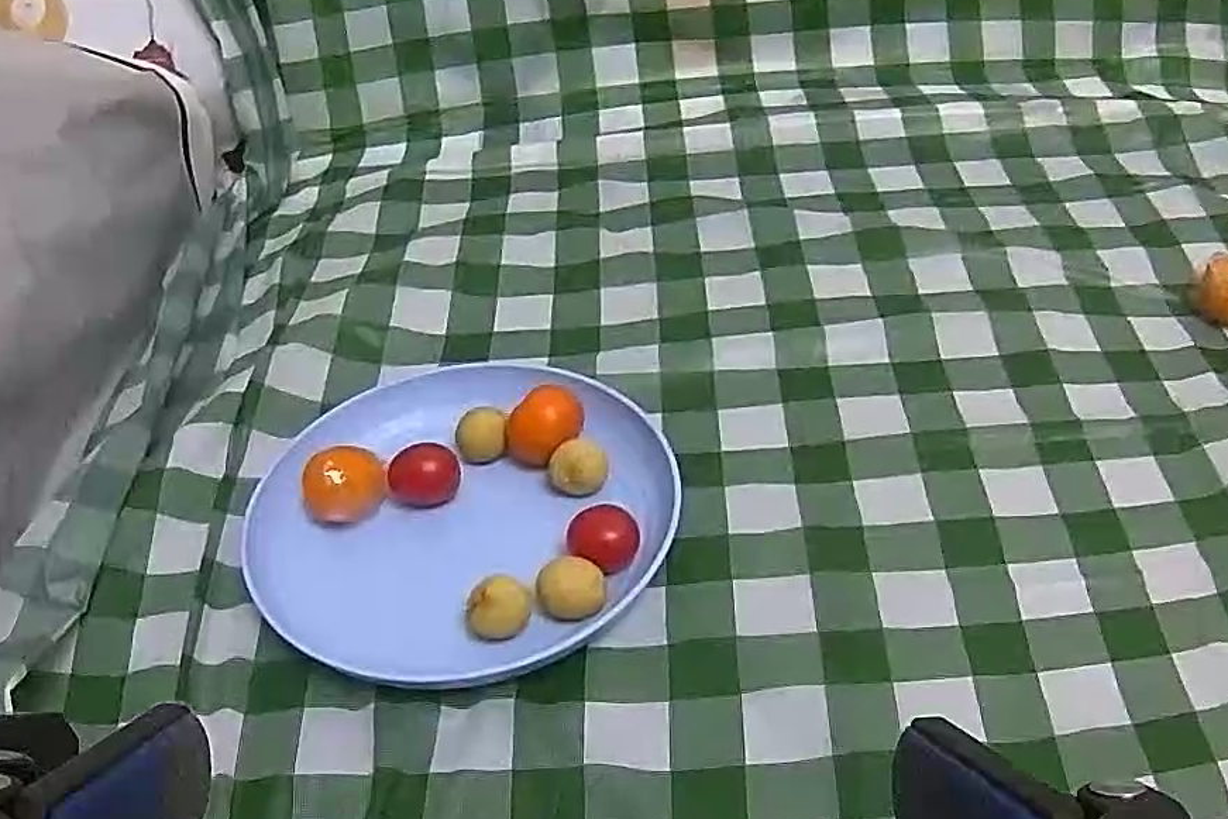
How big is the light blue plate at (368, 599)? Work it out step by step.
Physical size: about 19.4 cm
Opposite edges: (246, 525), (676, 525)
Size in pixels = 676 - 246 = 430 px
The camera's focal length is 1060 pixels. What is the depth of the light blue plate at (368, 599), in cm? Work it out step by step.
Depth = focal length * physical size / size in pixels = 1060 * 19.4 / 430 = 47.8 cm
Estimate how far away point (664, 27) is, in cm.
74.3
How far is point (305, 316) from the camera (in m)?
0.598
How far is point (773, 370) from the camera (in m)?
0.537
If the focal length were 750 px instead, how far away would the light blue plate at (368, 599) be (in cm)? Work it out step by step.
Depth = focal length * physical size / size in pixels = 750 * 19.4 / 430 = 33.8 cm
